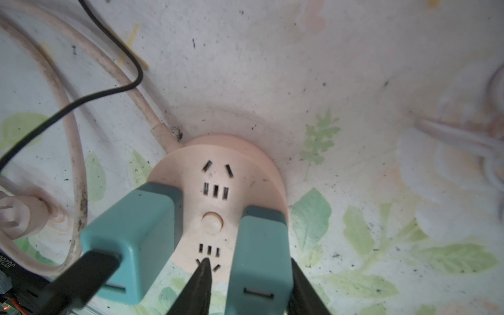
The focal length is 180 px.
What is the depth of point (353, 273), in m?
0.153
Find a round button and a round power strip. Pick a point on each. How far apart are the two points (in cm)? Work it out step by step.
Round button: at (212, 222), depth ≈ 11.4 cm
Round power strip: at (226, 176), depth ≈ 10.7 cm
Gap across the image ≈ 3.0 cm
Depth gap = 11.4 - 10.7 = 0.7 cm
Straight-line distance = sqrt(gap across the image^2 + depth gap^2) = sqrt(3.0^2 + 0.7^2) = 3.1 cm
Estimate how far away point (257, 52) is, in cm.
10.8
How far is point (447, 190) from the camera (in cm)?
12.0
